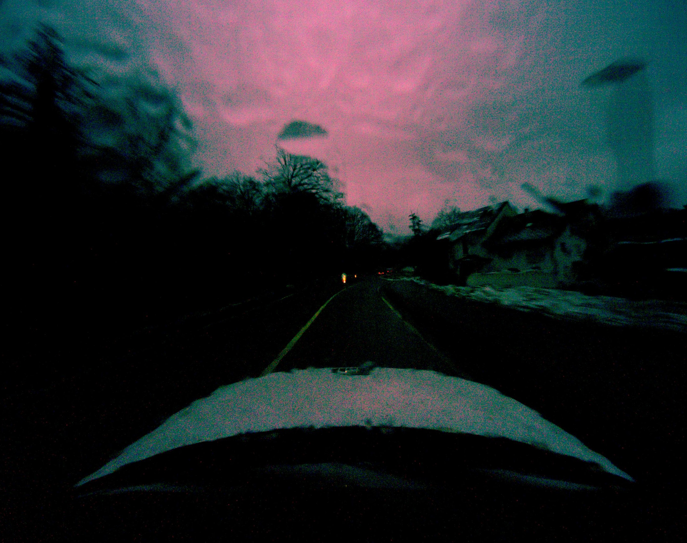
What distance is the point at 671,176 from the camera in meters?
4.55

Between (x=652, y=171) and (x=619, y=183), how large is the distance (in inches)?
18.2

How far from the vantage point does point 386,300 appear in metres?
13.5

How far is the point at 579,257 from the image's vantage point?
3084 centimetres

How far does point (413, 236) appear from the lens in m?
59.4

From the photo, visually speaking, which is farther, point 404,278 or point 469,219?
point 404,278

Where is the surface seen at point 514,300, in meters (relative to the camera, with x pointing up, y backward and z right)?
(-1.22, -10.49, 6.79)

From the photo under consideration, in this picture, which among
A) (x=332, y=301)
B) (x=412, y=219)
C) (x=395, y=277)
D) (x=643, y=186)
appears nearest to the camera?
(x=643, y=186)

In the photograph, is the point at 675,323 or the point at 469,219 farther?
the point at 469,219

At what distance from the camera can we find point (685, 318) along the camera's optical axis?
548cm

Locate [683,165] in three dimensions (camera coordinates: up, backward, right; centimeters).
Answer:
(175, -436, 569)

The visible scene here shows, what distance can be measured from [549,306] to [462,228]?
104ft

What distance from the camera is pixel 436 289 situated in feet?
54.3

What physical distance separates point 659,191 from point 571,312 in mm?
4159

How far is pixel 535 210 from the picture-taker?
3374cm

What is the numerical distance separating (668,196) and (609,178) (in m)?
0.92

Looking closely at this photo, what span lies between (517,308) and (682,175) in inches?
187

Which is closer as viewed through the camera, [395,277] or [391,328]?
[391,328]

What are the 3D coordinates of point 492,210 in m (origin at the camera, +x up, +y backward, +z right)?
(8.58, -37.44, 20.92)

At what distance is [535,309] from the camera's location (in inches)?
314

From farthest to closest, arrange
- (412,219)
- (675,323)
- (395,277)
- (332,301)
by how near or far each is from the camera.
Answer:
(412,219) > (395,277) > (332,301) > (675,323)

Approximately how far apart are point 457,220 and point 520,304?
1358 inches

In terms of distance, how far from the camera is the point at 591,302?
8.08 metres
